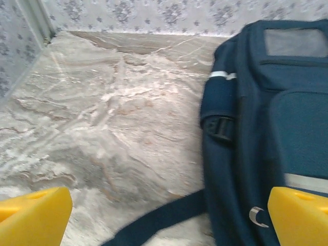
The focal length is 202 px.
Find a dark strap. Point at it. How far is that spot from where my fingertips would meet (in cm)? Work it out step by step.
Where the fingertips would meet: pixel (169, 199), depth ≈ 9.3 cm
Dark strap: pixel (158, 218), depth ≈ 22.0 cm
Forward = object depth − fingertip depth = 22.0 − 9.3 = 12.7 cm
Right of the fingertips ≈ -1.0 cm
Down from the fingertips ≈ 7.0 cm
Distance = √(forward² + right² + down²) = √(12.7² + (-1.0)² + 7.0²) = 14.5 cm
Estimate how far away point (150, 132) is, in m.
0.294
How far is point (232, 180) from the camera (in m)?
0.188
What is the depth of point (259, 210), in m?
0.150
